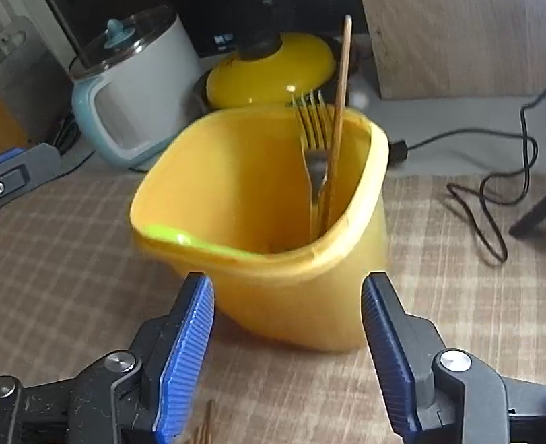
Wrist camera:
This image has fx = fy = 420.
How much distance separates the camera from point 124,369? Around 0.077 metres.
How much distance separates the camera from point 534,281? Around 0.261 metres.
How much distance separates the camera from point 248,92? Around 0.391 metres.
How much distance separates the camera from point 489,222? Around 0.307 metres.
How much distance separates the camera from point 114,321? Around 0.375 metres.
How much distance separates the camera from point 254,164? Around 0.291 metres.
